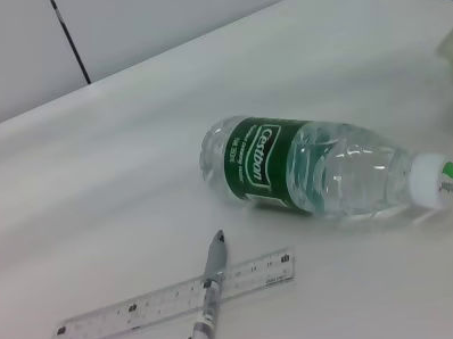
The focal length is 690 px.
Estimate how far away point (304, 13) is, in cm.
84.9
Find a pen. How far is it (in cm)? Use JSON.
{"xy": [216, 256], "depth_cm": 43.4}
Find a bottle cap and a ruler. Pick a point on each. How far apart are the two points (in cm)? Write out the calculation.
Bottle cap: at (434, 173), depth: about 38.8 cm
Ruler: at (272, 270), depth: about 41.8 cm
Difference in the image plane: about 11.0 cm
Depth difference = 41.8 - 38.8 = 3.0 cm
Total distance = sqrt(difference in the image plane^2 + depth difference^2) = sqrt(11.0^2 + 3.0^2) = 11.4 cm
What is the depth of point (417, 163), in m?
0.401
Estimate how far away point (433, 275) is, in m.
0.375
